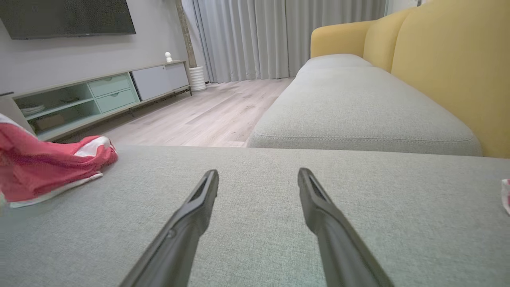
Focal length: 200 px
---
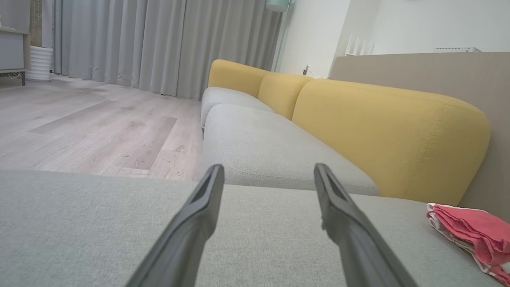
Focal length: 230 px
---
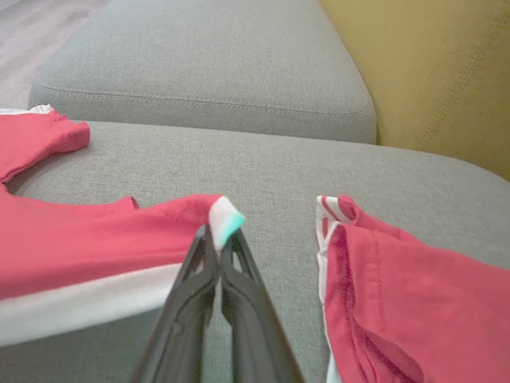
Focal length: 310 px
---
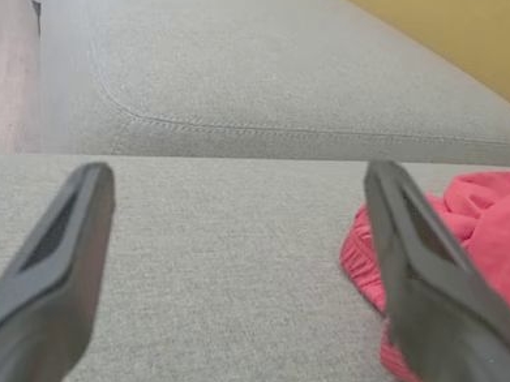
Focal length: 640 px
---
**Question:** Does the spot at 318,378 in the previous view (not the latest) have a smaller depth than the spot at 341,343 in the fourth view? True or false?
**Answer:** true

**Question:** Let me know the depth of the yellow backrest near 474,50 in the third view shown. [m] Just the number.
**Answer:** 0.39

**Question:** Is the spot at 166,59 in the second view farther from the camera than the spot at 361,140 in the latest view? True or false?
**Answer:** true

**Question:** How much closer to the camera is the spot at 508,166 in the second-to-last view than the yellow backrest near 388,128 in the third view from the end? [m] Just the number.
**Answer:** 0.35

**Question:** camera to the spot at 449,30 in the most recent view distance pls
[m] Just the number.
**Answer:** 1.01

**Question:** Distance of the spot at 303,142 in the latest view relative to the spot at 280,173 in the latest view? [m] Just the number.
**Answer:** 0.18

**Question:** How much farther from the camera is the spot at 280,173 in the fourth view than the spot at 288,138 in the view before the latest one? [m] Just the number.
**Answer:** 0.08

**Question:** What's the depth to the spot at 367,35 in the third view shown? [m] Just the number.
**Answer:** 0.63

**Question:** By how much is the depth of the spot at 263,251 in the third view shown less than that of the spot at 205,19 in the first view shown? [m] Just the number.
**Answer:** 3.08

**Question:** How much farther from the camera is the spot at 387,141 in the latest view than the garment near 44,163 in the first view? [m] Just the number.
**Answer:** 0.36

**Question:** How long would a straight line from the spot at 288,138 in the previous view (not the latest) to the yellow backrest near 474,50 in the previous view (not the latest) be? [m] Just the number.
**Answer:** 0.24

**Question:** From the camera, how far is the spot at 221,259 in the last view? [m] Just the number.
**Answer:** 0.31

